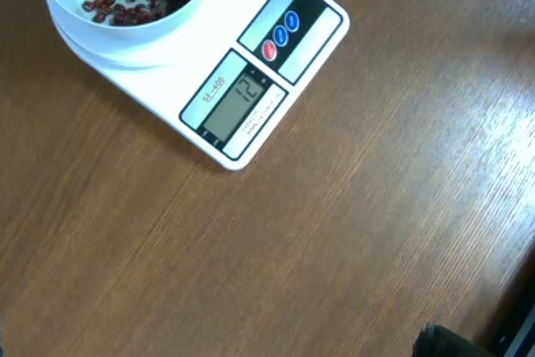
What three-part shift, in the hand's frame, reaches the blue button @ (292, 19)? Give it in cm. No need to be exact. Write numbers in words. Right: six centimetres / up: four centimetres / forward: twenty-nine centimetres
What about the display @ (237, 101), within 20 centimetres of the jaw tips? No
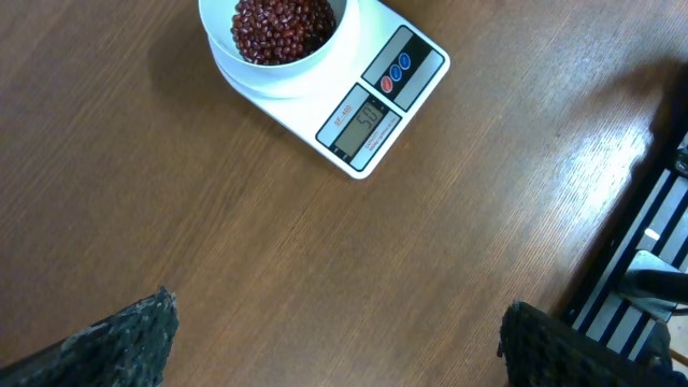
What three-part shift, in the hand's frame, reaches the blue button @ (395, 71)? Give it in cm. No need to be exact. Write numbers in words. Right: five centimetres / up: three centimetres / forward: twenty-eight centimetres
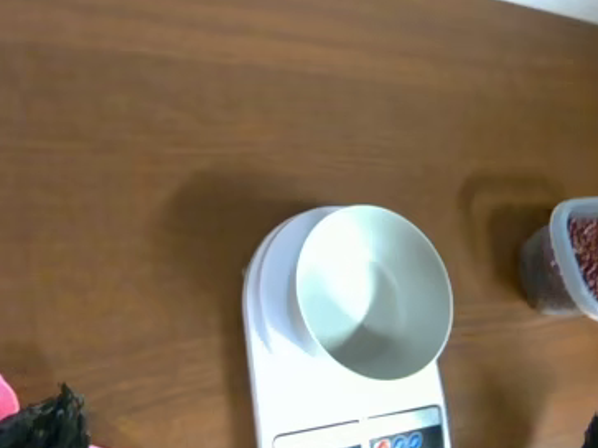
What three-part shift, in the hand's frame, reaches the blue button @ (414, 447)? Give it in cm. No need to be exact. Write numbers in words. Right: five centimetres / down: twenty-four centimetres / forward: twenty-two centimetres
